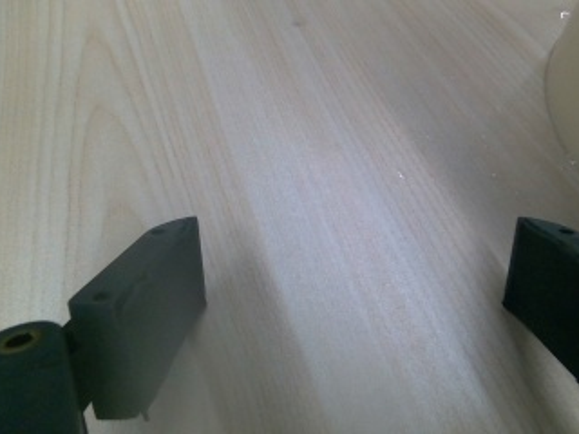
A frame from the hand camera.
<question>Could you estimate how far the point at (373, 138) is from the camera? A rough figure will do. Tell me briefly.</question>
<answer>Depth: 5 inches.</answer>
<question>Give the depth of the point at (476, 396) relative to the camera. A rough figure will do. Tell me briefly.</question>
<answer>Around 3 inches.</answer>
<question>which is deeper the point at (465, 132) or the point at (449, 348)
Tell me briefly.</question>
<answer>I think the point at (465, 132).</answer>
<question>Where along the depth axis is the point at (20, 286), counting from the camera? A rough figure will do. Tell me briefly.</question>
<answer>Maybe 4 inches.</answer>
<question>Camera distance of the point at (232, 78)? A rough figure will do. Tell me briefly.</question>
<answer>About 6 inches.</answer>
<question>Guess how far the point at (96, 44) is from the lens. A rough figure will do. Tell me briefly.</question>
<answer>Its depth is about 6 inches.</answer>
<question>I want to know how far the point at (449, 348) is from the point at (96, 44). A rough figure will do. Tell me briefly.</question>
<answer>Approximately 6 inches.</answer>
